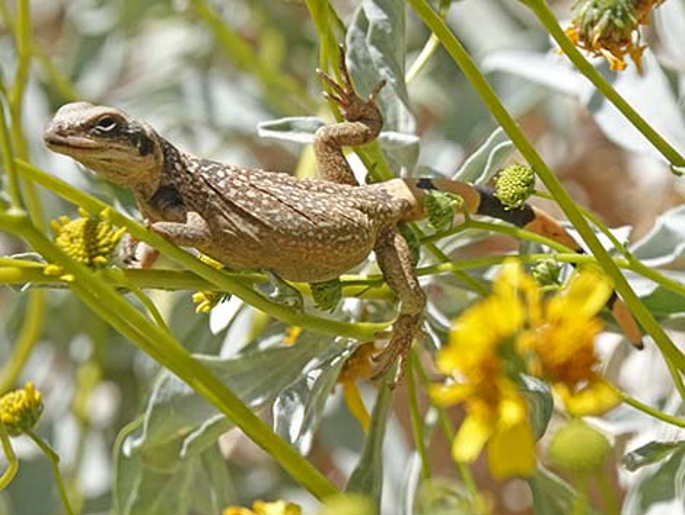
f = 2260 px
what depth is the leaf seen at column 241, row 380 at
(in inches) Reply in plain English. 20.3 inches, roughly.
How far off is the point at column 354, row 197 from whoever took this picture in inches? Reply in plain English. Approximately 19.0 inches.
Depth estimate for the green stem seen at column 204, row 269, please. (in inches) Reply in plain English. I'd estimate 17.1 inches.
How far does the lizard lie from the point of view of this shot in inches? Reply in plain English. The camera is 18.6 inches from the lizard.
